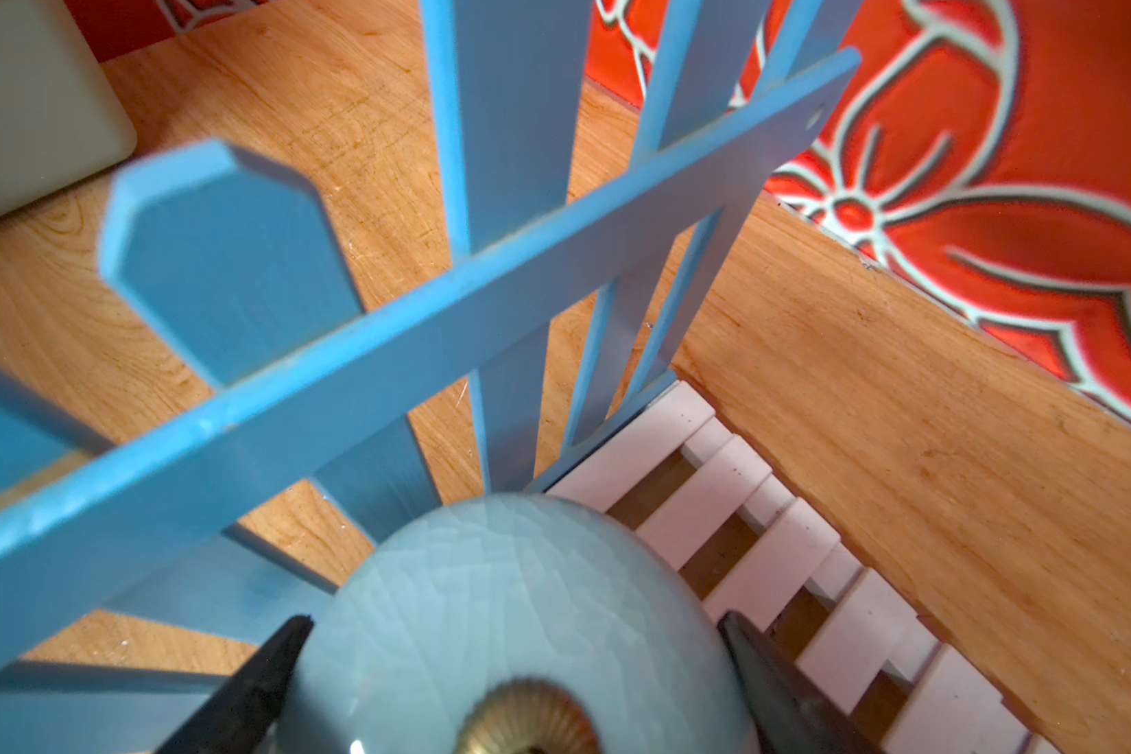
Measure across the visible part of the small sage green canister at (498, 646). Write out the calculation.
True size ≈ 7.2 cm
Edge pixels: (304, 646), (724, 646)
Size in the image = 724 - 304 = 420 px
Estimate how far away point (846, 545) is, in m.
0.195
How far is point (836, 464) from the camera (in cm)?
21.3
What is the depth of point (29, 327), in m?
0.237
